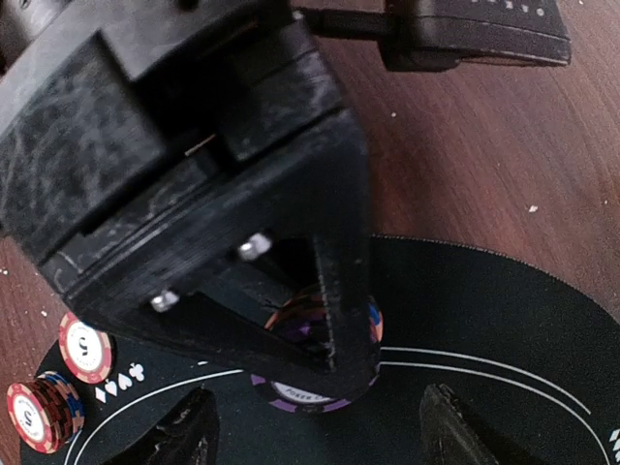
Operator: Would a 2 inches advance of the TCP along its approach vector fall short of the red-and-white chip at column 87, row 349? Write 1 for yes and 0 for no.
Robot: 0
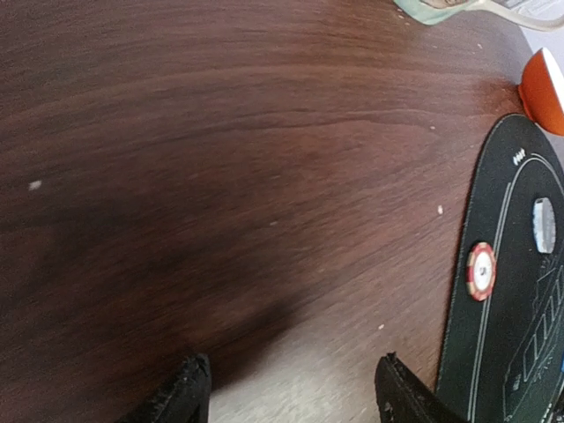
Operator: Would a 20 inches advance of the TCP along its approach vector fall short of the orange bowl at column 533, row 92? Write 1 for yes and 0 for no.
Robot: 0
